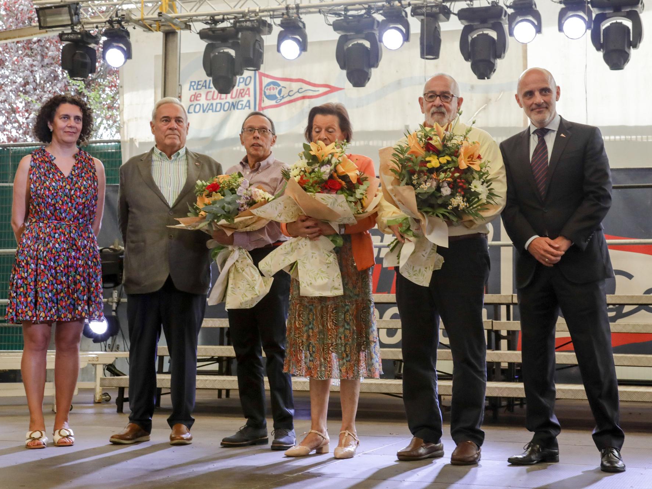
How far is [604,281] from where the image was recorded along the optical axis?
3122 mm

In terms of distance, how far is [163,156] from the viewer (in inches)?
150

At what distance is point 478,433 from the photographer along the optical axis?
3.10m

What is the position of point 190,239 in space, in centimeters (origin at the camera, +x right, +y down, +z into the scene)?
(-67, -2, 369)

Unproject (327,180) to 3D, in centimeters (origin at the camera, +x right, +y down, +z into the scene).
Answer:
(1, -27, 314)

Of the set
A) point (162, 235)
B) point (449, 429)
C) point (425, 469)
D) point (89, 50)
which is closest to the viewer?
point (425, 469)

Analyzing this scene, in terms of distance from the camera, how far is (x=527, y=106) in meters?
3.27

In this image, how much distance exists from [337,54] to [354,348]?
3225 millimetres

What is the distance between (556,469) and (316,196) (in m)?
1.44

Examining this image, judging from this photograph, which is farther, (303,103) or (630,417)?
(303,103)

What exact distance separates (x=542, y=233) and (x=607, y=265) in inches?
11.5

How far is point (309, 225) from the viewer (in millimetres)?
3236

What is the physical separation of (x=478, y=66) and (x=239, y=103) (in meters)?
2.34

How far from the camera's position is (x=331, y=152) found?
3176mm

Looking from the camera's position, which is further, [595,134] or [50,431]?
[50,431]

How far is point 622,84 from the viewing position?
585 cm

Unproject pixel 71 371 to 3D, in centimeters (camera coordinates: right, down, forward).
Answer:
(-128, 64, 376)

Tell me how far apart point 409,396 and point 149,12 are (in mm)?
4451

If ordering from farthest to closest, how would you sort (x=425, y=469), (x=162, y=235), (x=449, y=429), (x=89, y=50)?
(x=89, y=50) > (x=449, y=429) > (x=162, y=235) > (x=425, y=469)

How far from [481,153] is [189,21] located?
3.52 metres

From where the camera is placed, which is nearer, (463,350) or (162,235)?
(463,350)

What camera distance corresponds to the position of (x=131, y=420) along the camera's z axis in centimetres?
370

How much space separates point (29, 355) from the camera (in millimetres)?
3669
